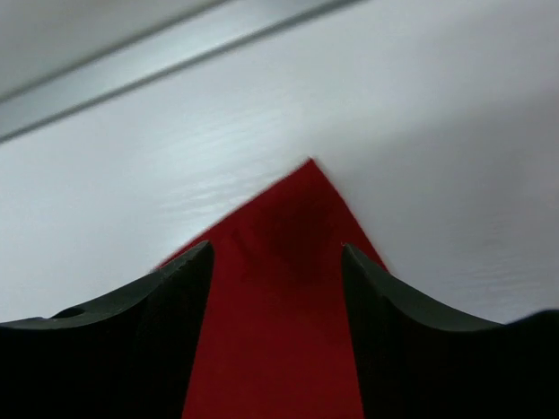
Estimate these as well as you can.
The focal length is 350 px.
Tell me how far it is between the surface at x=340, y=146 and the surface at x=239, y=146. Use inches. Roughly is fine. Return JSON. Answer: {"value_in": 2}
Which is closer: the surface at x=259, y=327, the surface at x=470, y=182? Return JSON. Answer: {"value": "surface at x=470, y=182"}
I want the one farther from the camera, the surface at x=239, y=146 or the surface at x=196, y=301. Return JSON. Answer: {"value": "surface at x=239, y=146"}
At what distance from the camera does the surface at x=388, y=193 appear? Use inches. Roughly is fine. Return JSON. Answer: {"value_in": 6}
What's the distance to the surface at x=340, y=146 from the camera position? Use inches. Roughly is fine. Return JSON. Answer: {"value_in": 7}
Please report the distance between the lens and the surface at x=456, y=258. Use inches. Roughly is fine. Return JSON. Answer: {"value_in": 6}
